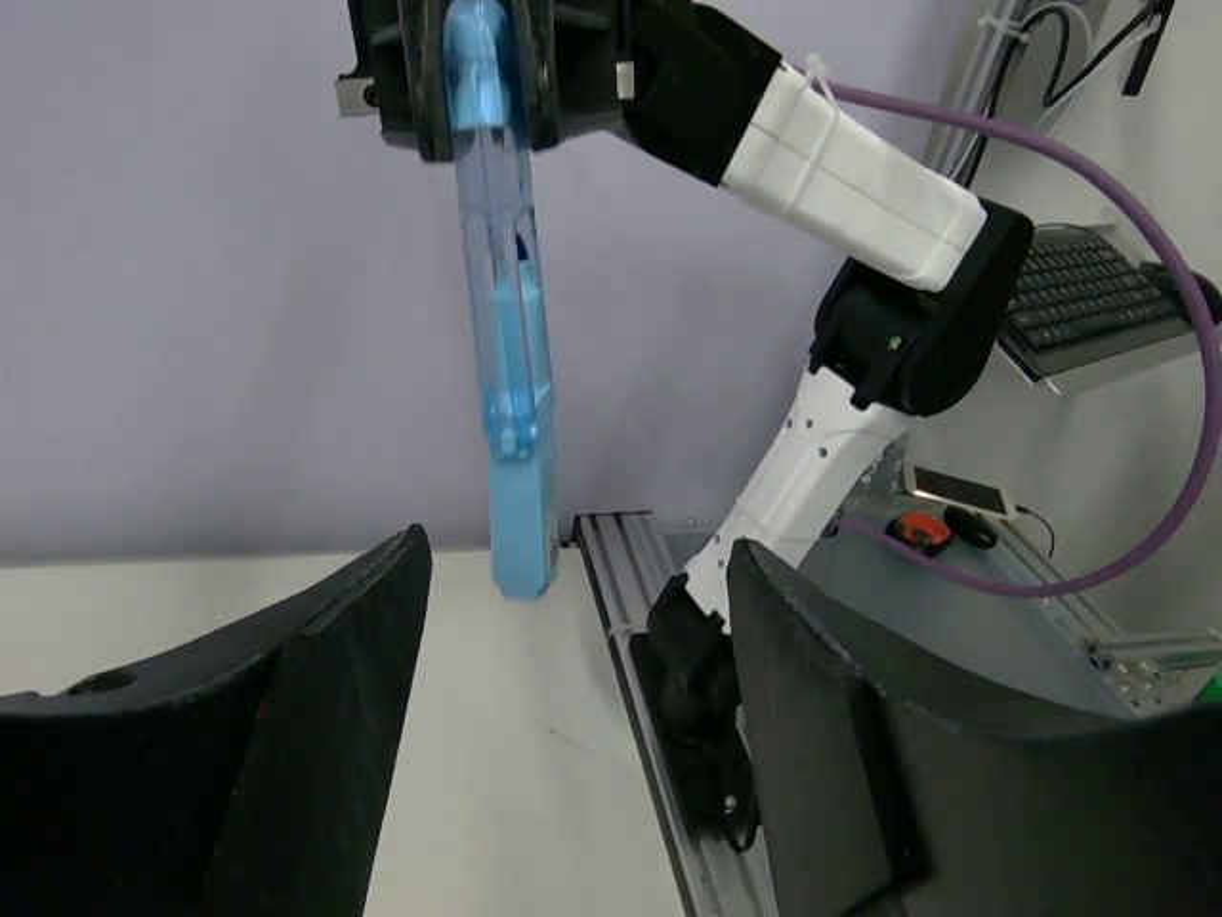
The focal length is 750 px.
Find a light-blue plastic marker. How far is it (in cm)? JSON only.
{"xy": [478, 37], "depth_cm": 12.7}
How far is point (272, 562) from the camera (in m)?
0.743
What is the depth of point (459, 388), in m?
0.750
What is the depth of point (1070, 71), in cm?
58.9
